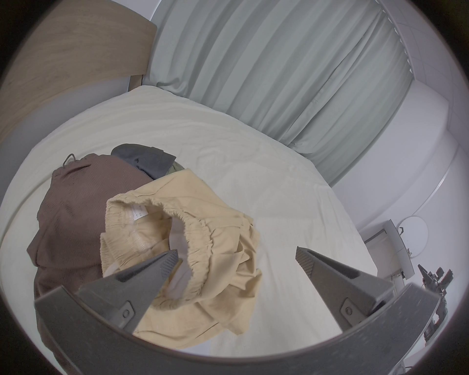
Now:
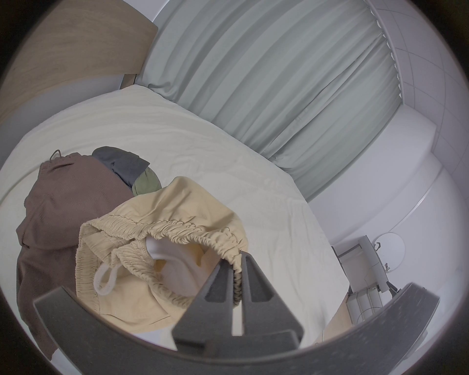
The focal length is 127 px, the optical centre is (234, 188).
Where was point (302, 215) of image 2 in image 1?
[329, 201]
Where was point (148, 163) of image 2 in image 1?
[174, 157]
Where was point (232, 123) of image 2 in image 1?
[248, 112]
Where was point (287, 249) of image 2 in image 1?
[322, 237]
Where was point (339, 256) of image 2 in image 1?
[365, 242]
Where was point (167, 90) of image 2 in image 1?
[177, 87]
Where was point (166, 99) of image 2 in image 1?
[177, 96]
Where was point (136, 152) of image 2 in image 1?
[159, 147]
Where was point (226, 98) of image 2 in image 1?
[238, 87]
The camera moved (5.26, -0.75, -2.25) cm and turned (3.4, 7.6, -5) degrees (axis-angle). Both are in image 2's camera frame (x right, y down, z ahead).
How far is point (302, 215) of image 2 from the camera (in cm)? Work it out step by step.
Match in image 1: (329, 201)
Lens distortion: too large to triangulate
Estimated depth ≈ 90.6 cm
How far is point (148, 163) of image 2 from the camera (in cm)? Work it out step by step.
Match in image 1: (174, 157)
Lens distortion: too large to triangulate
Estimated depth ≈ 30.4 cm
